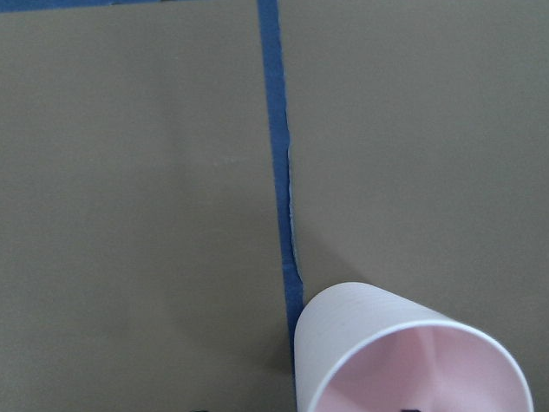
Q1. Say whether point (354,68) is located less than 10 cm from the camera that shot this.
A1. no

